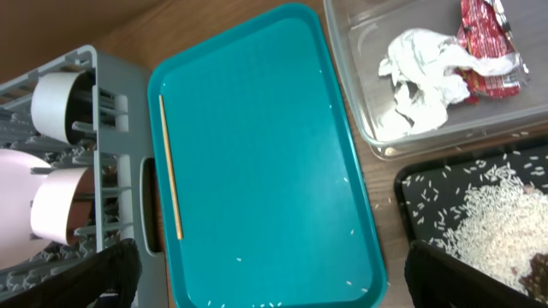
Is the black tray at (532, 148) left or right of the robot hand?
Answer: Right.
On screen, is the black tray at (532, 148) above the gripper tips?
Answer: Yes.
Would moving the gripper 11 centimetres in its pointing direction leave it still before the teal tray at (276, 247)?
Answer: Yes.
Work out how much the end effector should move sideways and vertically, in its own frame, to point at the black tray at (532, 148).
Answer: 262 millimetres to the right, then 40 millimetres down.
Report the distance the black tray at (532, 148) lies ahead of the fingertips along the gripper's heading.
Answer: 185 millimetres.
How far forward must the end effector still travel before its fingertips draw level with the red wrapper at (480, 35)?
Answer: 234 millimetres.
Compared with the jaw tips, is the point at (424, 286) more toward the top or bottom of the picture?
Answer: Bottom.
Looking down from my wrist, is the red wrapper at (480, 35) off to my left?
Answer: No.
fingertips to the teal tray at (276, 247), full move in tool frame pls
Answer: 6 millimetres to the right, then 198 millimetres down, then 213 millimetres forward.
